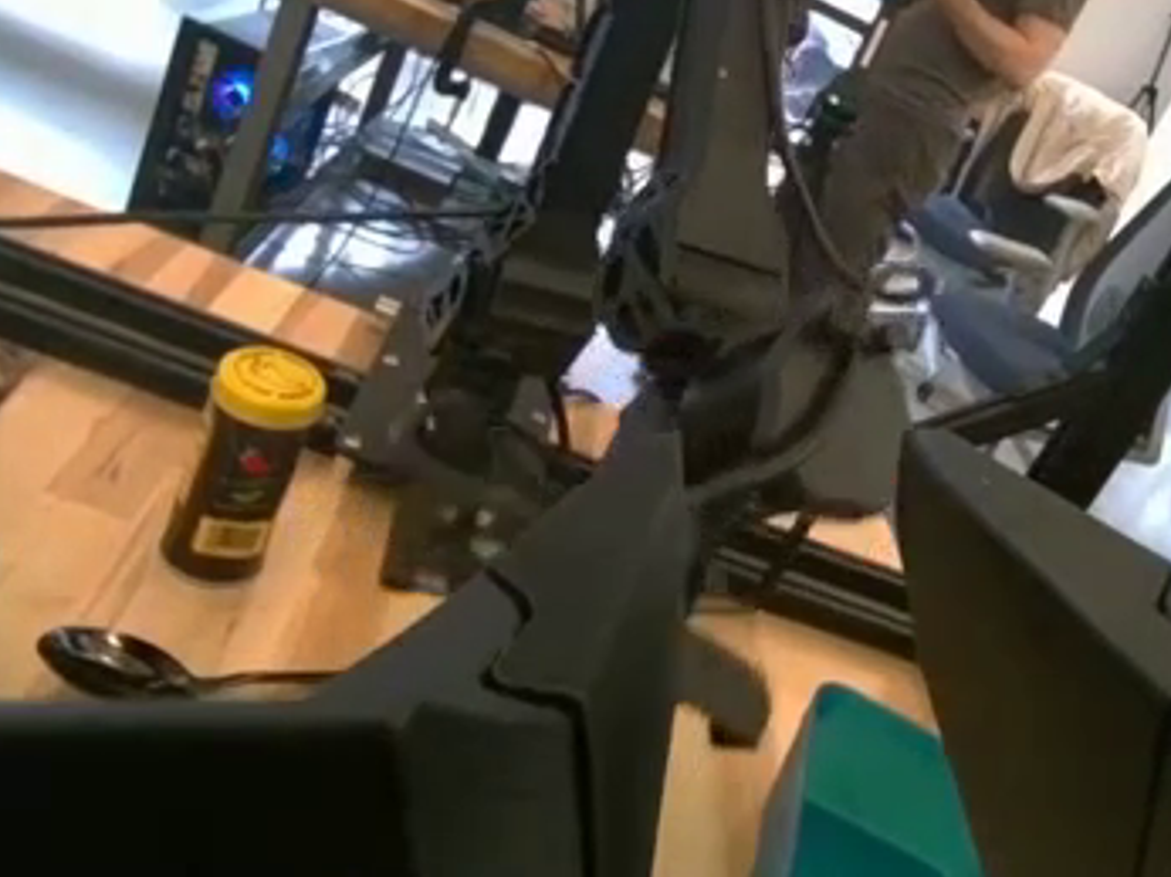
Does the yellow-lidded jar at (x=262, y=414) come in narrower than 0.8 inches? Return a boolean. false
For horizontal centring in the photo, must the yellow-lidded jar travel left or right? right
